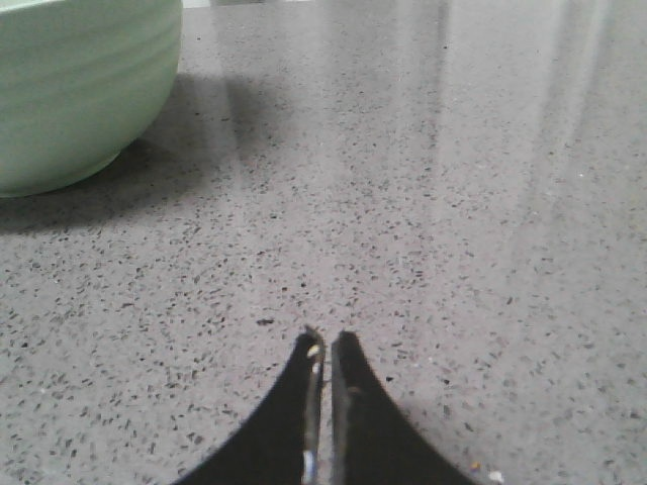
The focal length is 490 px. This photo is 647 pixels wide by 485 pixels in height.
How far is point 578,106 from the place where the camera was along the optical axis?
1.004ft

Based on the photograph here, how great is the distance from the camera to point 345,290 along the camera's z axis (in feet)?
0.620

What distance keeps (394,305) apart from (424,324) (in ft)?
0.044

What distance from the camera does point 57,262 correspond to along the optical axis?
0.210m

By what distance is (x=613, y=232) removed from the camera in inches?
8.21

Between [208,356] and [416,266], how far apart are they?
0.086 metres

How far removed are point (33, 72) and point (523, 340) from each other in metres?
0.200

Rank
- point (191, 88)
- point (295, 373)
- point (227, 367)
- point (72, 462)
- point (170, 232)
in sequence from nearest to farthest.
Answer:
point (295, 373), point (72, 462), point (227, 367), point (170, 232), point (191, 88)

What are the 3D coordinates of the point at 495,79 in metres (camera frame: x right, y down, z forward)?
(0.118, -0.106, 0.348)

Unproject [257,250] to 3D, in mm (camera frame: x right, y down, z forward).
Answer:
(-30, 8, 211)

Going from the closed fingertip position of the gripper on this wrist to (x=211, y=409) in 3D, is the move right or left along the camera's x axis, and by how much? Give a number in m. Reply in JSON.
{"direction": "left", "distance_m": 0.036}

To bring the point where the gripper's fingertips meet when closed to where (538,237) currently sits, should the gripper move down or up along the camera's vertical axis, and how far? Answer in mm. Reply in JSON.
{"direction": "up", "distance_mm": 29}

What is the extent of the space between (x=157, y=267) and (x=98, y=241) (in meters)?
0.036

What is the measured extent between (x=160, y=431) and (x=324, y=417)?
0.232ft

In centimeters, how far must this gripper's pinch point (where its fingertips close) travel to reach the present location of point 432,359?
5.7

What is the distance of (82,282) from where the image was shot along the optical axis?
7.87 inches

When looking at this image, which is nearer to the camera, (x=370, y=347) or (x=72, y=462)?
(x=72, y=462)

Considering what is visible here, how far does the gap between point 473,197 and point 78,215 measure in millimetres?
188

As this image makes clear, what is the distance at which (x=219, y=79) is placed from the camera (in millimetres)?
378

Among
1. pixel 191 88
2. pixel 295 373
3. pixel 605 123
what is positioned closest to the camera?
pixel 295 373

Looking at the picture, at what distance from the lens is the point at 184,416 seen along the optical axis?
0.150 metres

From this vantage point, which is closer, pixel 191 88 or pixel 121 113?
pixel 121 113

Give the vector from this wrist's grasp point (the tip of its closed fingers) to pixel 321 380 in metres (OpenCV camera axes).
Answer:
(-0.002, -0.005, -0.026)

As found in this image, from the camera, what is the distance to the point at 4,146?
0.200 metres

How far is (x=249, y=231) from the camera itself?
0.726 feet

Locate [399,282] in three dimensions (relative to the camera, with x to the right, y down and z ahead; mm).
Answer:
(28, 20, 191)

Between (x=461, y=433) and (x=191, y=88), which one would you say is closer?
(x=461, y=433)
